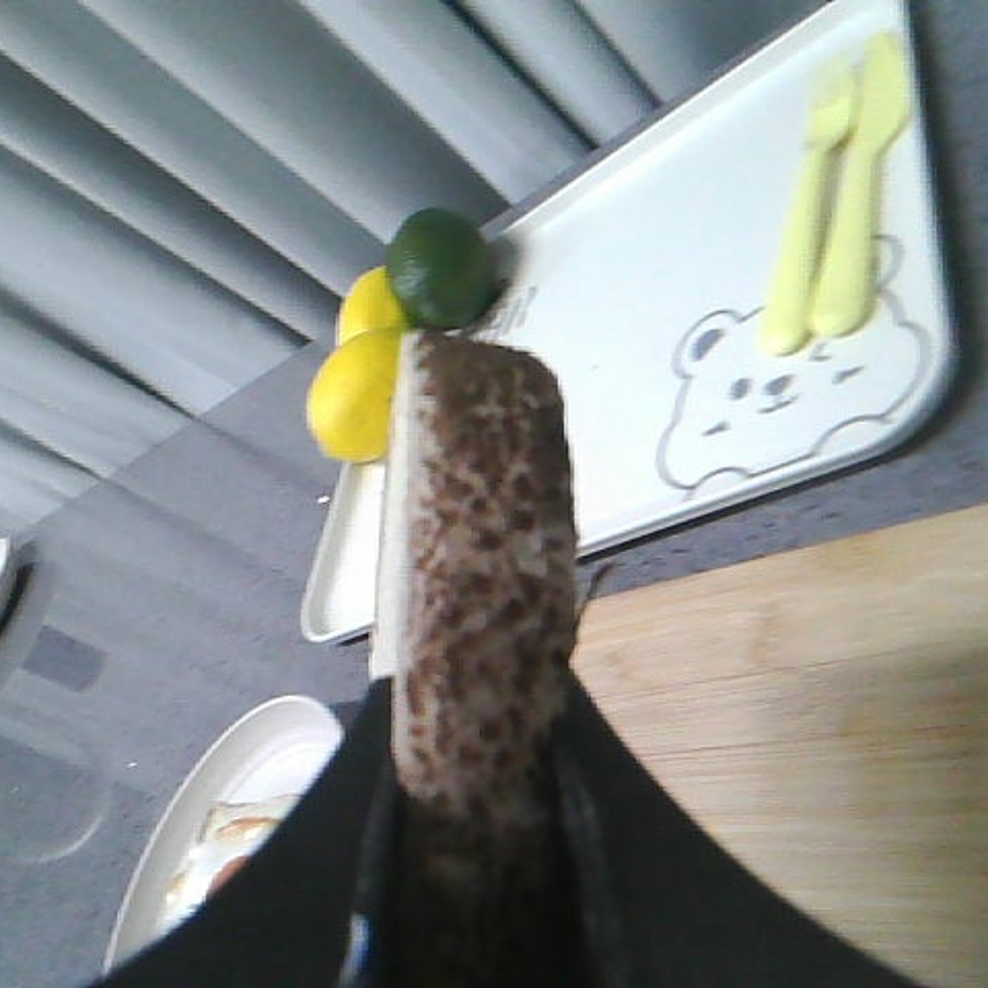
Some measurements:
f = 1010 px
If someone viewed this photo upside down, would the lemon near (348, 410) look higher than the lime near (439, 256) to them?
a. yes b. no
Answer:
a
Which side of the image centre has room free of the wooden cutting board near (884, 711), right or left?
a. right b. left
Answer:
b
